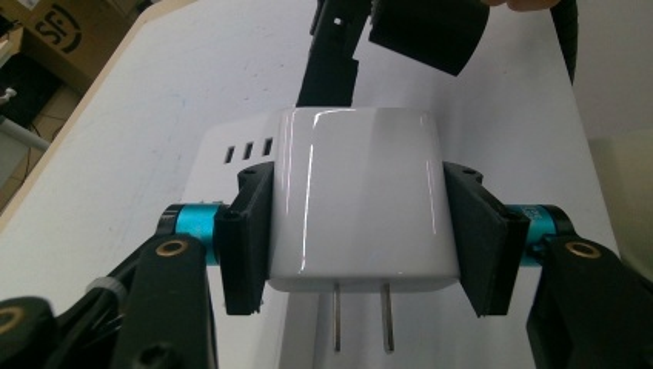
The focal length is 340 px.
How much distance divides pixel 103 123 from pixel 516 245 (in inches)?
17.45

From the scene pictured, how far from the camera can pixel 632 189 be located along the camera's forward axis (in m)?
0.244

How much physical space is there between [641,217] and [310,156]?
0.270 m

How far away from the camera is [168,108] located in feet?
1.106

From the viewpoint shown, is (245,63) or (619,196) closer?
(619,196)

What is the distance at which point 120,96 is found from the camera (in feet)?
1.327

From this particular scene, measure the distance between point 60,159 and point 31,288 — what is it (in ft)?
0.556

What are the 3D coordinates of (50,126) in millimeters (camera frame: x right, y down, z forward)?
(-1723, -360, 2064)

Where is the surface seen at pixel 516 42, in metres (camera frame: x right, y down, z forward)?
(0.115, -0.087, 0.201)

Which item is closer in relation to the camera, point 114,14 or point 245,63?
point 245,63

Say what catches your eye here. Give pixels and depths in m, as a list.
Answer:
- white charger (358, 200): 0.078 m

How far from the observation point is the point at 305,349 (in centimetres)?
14.9

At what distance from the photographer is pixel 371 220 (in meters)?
0.076

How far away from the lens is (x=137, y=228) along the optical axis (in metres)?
0.259

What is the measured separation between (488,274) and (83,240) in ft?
1.059

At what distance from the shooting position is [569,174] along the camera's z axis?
15.1cm

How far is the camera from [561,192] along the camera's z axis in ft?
0.487
